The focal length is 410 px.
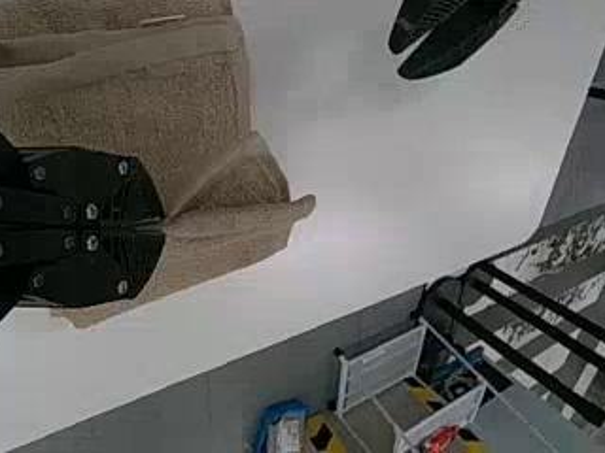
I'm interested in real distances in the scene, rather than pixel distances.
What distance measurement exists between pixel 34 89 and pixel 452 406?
1.977 metres

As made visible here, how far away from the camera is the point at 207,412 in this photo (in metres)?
1.700

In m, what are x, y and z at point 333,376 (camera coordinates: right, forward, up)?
(0.158, 2.094, -0.767)

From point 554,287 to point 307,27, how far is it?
11.768 ft

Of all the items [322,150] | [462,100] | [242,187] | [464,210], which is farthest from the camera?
[464,210]

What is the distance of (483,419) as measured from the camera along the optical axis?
2.139 metres

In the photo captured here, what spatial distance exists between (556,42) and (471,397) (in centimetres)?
176.0

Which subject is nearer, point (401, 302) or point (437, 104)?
point (437, 104)

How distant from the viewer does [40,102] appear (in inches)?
9.75

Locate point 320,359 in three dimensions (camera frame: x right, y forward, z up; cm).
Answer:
(8.5, 196.4, -63.7)

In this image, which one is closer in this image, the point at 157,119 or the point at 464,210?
the point at 157,119

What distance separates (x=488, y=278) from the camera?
8.120ft

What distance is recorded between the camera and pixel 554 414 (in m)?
2.232

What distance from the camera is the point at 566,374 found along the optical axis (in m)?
4.651

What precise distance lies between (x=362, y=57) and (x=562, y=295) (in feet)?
12.375

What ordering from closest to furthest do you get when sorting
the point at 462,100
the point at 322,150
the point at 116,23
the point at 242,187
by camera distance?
1. the point at 116,23
2. the point at 242,187
3. the point at 322,150
4. the point at 462,100

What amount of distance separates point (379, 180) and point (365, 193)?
0.021 m

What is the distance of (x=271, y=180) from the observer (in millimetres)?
355

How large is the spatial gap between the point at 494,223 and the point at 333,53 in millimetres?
405

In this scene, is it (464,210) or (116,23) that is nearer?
(116,23)

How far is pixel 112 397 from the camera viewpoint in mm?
391

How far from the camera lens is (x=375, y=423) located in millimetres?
2100

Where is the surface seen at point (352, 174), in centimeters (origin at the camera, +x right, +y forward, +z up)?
(5.2, 43.3, 5.5)
